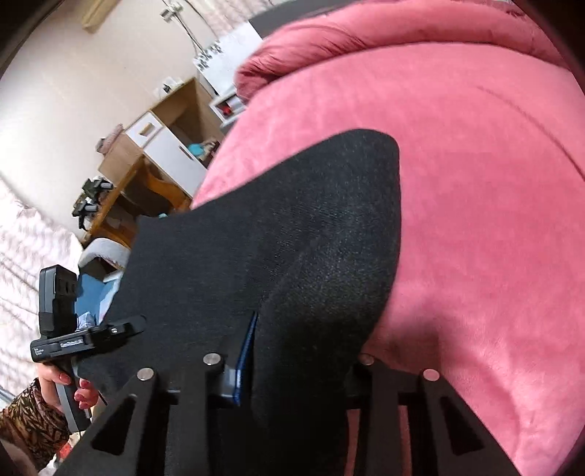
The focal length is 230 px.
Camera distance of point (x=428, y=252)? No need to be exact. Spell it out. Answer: One hundred twenty-six millimetres
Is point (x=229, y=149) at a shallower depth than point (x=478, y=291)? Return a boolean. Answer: False
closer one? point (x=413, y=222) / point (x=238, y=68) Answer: Point (x=413, y=222)
